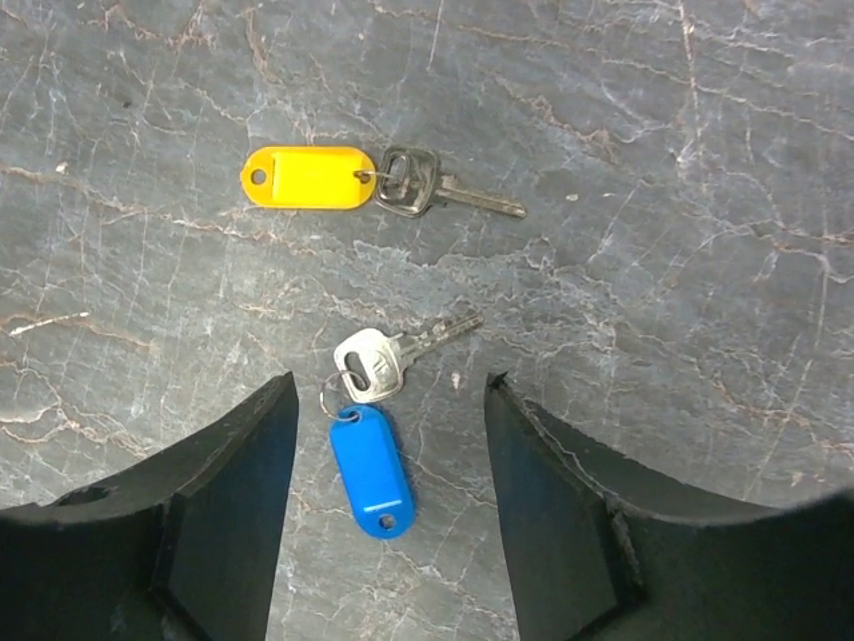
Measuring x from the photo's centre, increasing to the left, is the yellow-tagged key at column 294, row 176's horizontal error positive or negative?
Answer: positive
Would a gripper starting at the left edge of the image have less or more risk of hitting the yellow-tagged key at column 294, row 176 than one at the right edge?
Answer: more
